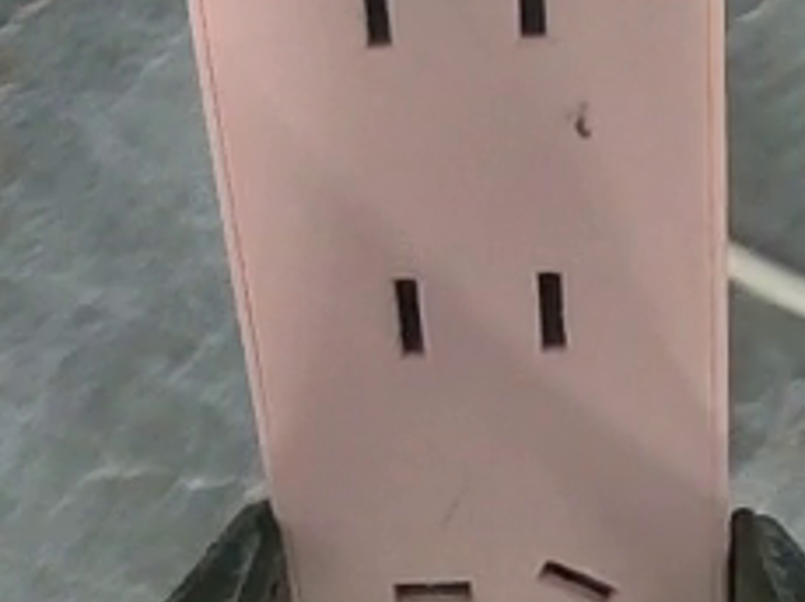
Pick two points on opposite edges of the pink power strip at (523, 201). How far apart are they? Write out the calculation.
True size: about 4.4 cm
Edge pixels: (226, 204), (723, 199)
Apparent size = sqrt((723 - 226)^2 + (204 - 199)^2) = 497 px
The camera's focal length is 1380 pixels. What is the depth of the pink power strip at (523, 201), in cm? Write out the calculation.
Distance from the camera = focal length * true size / apparent size = 1380 * 4.4 / 497 = 12.2 cm
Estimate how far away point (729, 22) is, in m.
0.142
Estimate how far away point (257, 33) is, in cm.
11.6
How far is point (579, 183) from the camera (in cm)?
12.0
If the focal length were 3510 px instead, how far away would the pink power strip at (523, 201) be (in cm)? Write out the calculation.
Distance from the camera = focal length * true size / apparent size = 3510 * 4.4 / 497 = 31.1 cm
